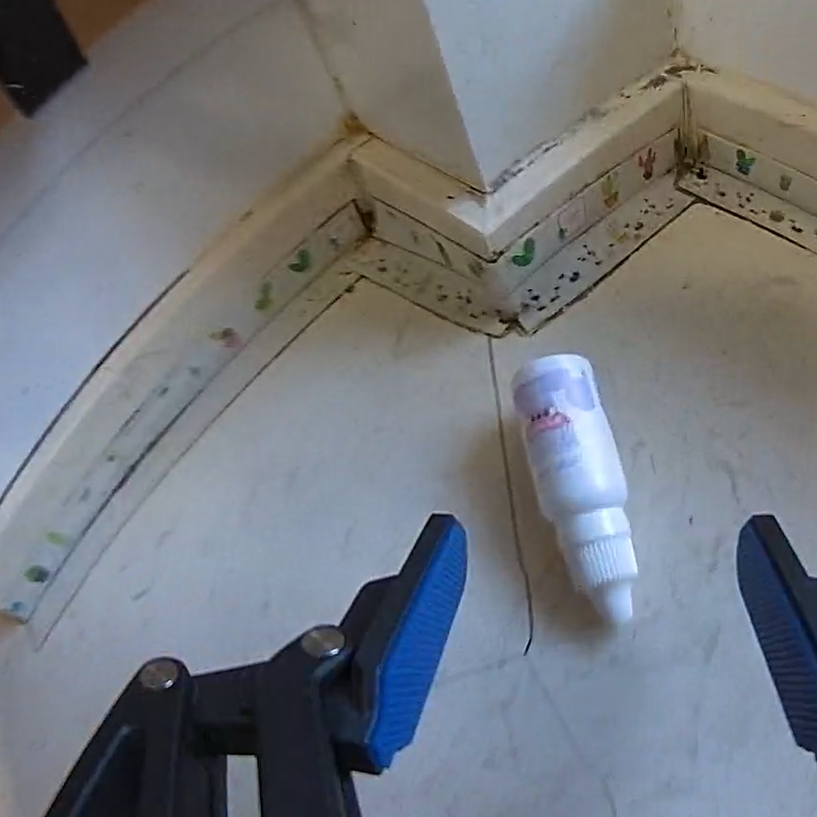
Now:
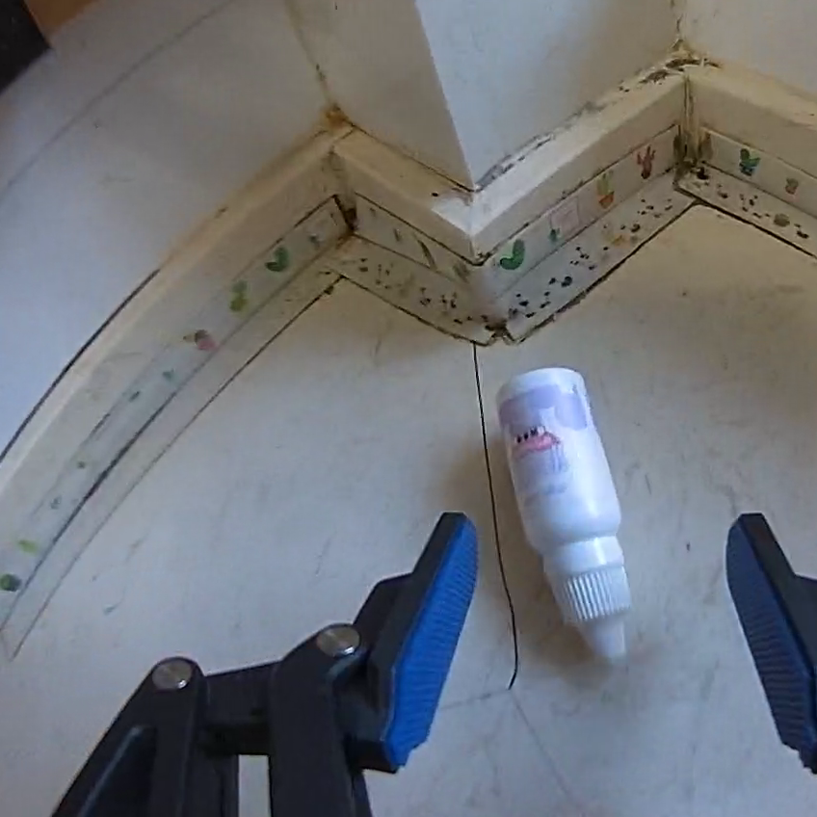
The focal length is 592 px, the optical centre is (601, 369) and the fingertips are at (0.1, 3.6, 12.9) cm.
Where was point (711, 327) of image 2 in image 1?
[711, 317]
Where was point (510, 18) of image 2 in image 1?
[517, 31]
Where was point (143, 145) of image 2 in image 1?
[170, 154]
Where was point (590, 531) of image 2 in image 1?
[598, 503]
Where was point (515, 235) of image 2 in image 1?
[526, 234]
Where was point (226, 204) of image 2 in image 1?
[251, 209]
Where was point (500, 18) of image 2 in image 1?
[508, 27]
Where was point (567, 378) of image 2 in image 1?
[576, 363]
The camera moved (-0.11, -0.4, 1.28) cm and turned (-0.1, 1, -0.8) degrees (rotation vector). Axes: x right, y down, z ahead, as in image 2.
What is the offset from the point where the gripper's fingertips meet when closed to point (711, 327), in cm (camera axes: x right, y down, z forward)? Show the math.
In image 1: (711, 317)
Lens distortion: small
Corrected for the turn = (711, 317) rotated by (0.1, -1, 0.8) degrees = (701, 318)
Parallax in x = 701 - 711 = -10 px
Pixels from centre = 701 - 601 = 100 px
Depth = (focal length * move right - pixels from centre * move ahead) / parallax = (592 * (-0.11) - 100 * 1.28) / (-10) = (-65.12 - 128) / (-10) = -193.12 / (-10) = 19.3 cm
Right of the camera = (x - centre x) * depth / focal length = (711 - 601) * 19.3 / 592 = 3.6 cm
Down from the camera = (y - centre y) * depth / focal length = (327 - 369) * 19.3 / 592 = -1.4 cm
From the fingertips = (right, down, depth) - fingertips = (3.6, -1.4, 19.3) - (0.1, 3.6, 12.9) = (3.5, -5.0, 6.4) cm
Between the fingers? no
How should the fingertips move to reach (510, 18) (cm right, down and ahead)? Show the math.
In image 1: (517, 31)
Lens distortion: too large to triangulate
Depth ≈ 14.4 cm
Right of the camera ≈ -2.6 cm
Down from the camera ≈ -9.9 cm
From the fingertips = (right, down, depth) - fingertips = (-2.6, -9.9, 14.4) - (0.1, 3.6, 12.9) = (-2.7, -13.5, 1.5) cm
Between the fingers? no
